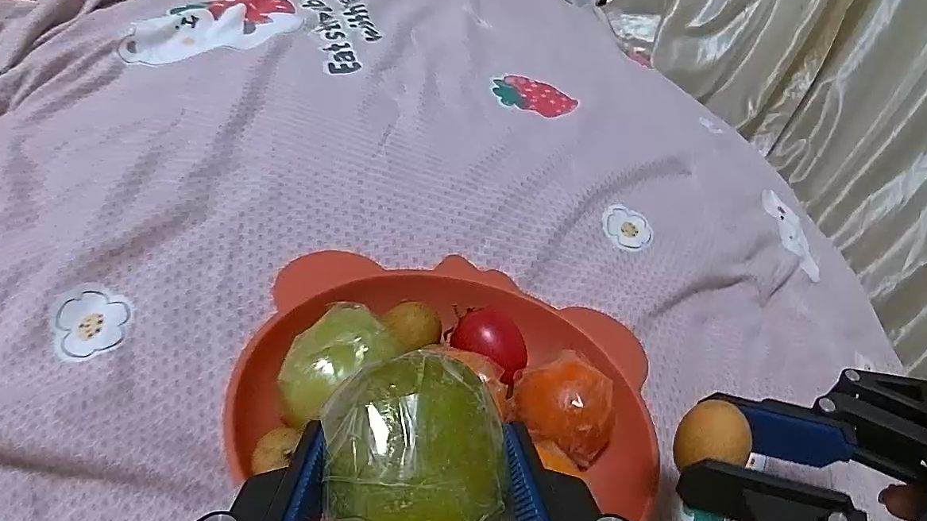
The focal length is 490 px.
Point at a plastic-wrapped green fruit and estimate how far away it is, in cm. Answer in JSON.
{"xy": [415, 447], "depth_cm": 9.4}
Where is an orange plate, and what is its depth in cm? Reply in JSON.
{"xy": [622, 479], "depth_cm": 16.4}
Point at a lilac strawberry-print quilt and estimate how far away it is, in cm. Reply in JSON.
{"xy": [44, 214], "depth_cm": 17.5}
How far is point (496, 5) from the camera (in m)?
0.464
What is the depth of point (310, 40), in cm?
32.2
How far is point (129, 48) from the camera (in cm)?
26.9
